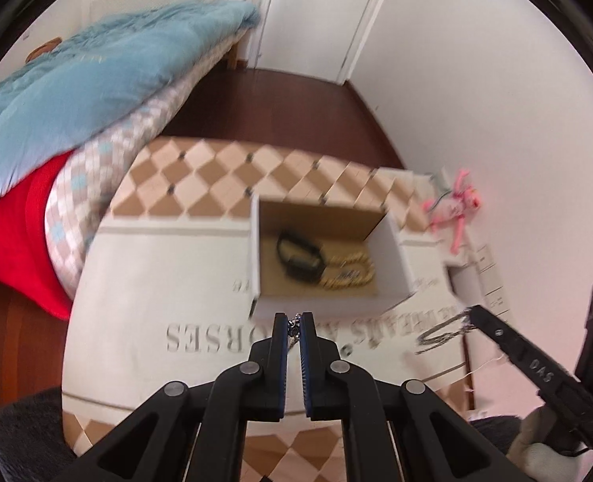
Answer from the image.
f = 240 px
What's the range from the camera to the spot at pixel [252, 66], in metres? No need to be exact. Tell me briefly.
Approximately 1.8 metres.
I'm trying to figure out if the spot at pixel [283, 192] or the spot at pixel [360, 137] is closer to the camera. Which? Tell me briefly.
The closer one is the spot at pixel [283, 192].
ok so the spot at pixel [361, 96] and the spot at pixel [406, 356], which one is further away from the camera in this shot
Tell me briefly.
That's the spot at pixel [361, 96].
